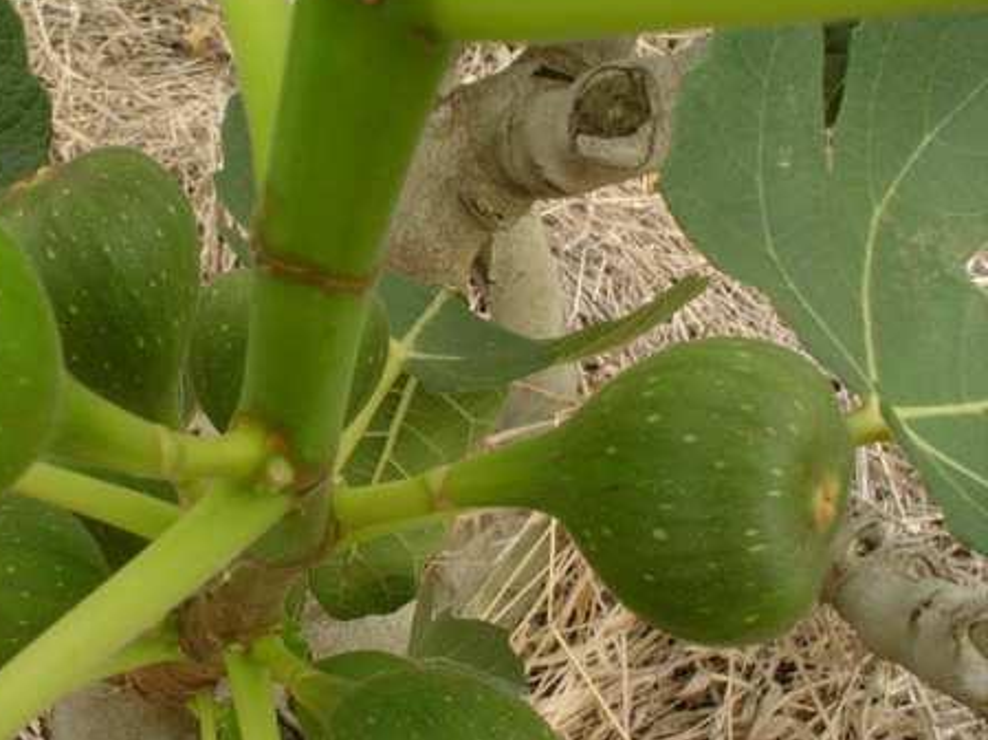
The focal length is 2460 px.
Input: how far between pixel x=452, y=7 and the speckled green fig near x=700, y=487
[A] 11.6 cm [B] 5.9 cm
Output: A
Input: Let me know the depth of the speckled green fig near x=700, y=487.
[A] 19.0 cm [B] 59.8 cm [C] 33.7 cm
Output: C
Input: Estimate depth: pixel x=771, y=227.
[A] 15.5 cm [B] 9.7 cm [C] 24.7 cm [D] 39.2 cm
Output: D
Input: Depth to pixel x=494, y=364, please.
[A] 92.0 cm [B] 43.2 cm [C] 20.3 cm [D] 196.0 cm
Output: B
